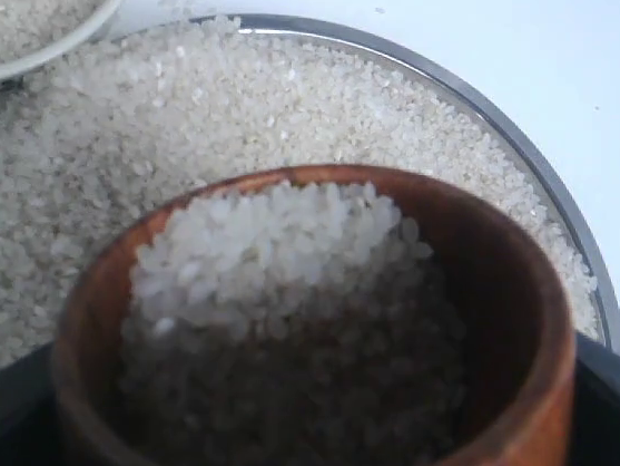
[request] How far does the wooden cup at pixel (515, 329) lie from the point of view of this shot? Roughly is fine.
[reply] Depth: 4 inches.
[request] Not the pixel distance, the real one: how far is the point at (535, 124) from the wooden cup at pixel (515, 329)? Roughly is fine.
[reply] Just about 8 inches.
[request] Which is further into the scene, the point at (120, 220) or the point at (533, 129)?
[reply] The point at (533, 129) is further away.
[request] Depth check: which is nearer the camera, the point at (479, 57) or the point at (409, 134)?
[reply] The point at (409, 134), by the look of it.
[request] distance from camera to the point at (491, 270)? Roughly is fine.
[reply] I'd say 4 inches.
